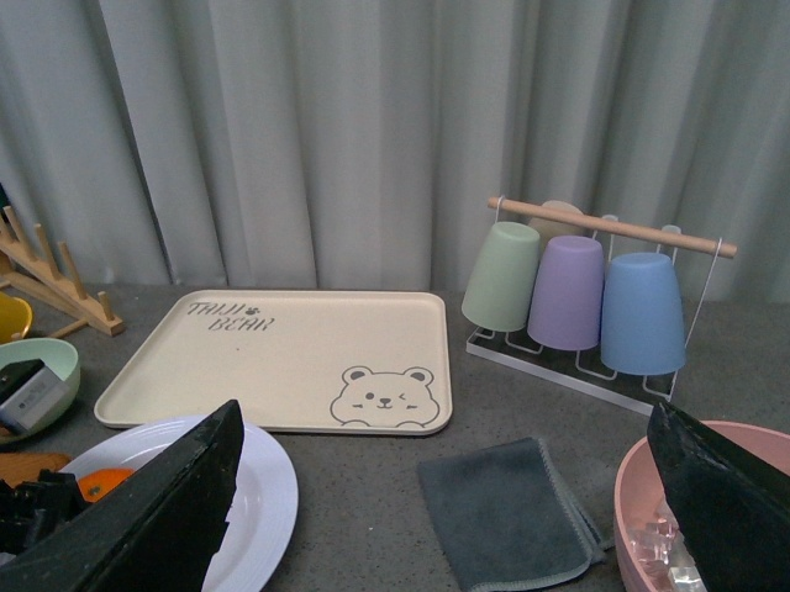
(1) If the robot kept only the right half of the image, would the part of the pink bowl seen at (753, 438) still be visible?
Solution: Yes.
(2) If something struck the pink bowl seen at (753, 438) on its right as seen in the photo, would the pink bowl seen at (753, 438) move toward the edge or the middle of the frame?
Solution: The middle.
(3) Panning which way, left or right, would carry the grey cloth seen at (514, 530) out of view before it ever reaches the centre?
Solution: Left.
